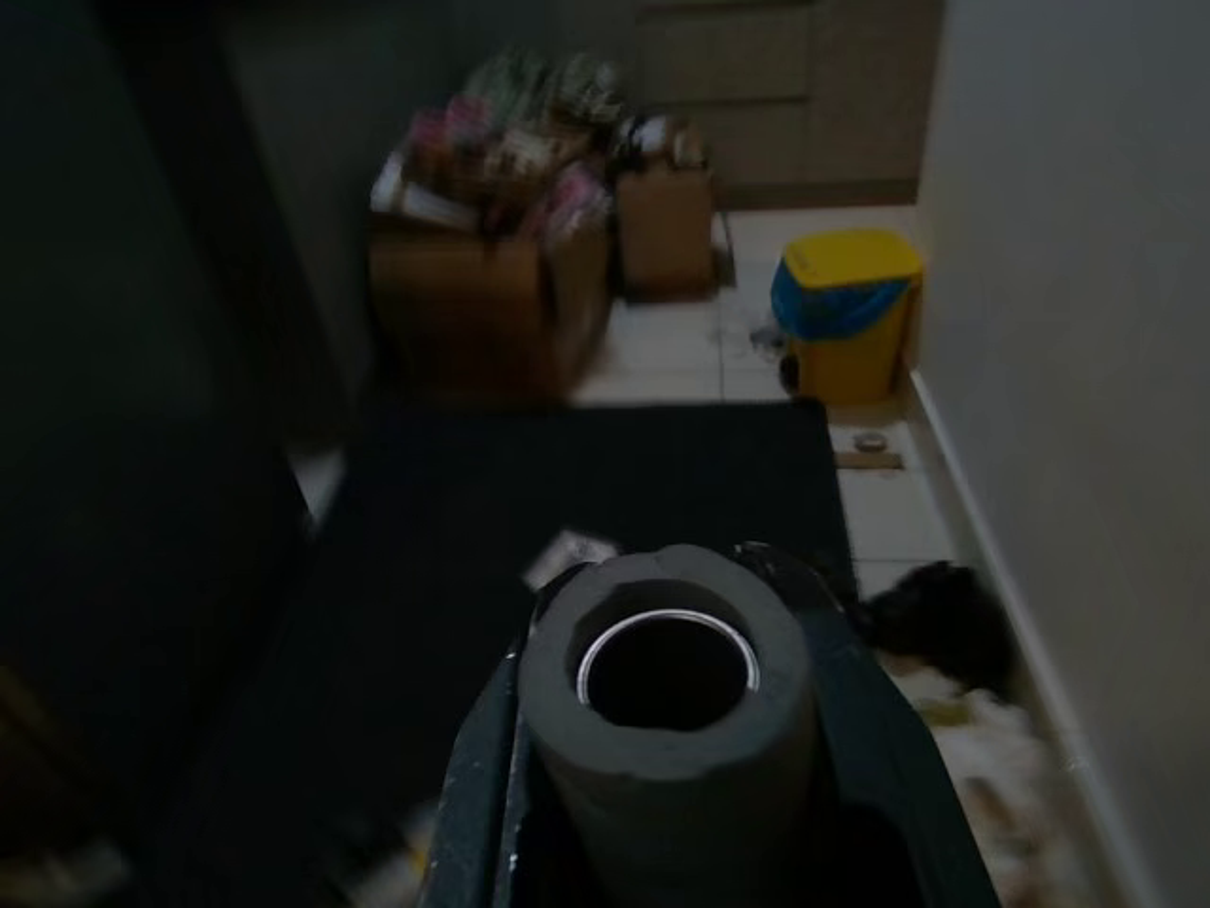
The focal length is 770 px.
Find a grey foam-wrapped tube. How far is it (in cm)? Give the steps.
Pixel: (677, 770)
Endpoints: (530, 727), (813, 727)
Size in the image = 813 − 530 = 283 px
Actual size ≈ 2.4 cm
Distance = focal length × actual size ÷ size in the image = 770 × 2.4 ÷ 283 = 6.5 cm
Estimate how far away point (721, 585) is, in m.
0.07
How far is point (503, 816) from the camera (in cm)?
6.6
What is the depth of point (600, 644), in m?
0.07
